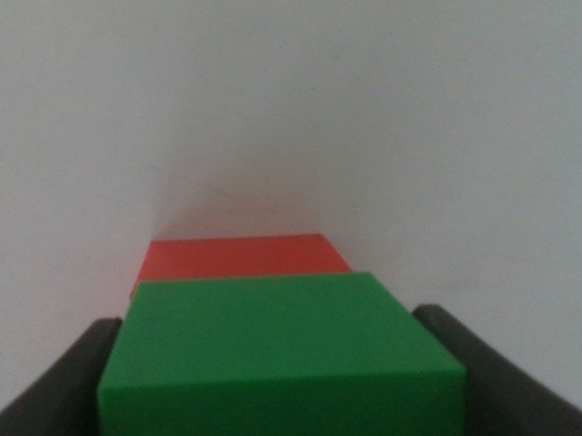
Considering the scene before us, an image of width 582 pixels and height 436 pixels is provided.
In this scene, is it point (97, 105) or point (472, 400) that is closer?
point (472, 400)

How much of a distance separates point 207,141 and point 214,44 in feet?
0.087

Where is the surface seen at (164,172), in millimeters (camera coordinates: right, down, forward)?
(-35, -13, 173)

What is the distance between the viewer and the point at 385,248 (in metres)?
0.187

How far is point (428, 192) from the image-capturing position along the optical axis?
186 millimetres

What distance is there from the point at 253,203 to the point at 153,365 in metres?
0.095

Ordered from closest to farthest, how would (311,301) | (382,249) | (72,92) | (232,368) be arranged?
(232,368), (311,301), (72,92), (382,249)

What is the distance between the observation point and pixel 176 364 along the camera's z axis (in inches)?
3.51

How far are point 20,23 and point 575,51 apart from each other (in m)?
0.154

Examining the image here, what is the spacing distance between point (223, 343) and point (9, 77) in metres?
0.106

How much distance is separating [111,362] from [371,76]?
11.8cm

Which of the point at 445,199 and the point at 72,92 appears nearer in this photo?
the point at 72,92

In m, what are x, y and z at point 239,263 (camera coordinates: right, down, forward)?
(-0.013, 0.012, 0.162)

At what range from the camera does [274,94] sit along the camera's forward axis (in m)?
0.174

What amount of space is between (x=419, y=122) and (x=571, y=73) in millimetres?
47

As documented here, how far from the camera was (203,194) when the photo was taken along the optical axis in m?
0.176

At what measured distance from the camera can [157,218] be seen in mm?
175

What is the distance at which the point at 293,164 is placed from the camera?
7.04 inches

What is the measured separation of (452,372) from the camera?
94mm

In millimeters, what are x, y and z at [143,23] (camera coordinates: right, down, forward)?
(-39, -52, 165)

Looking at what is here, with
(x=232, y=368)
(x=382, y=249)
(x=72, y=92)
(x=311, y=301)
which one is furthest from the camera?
(x=382, y=249)

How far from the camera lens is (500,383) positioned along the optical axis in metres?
0.090

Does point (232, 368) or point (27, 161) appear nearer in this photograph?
point (232, 368)
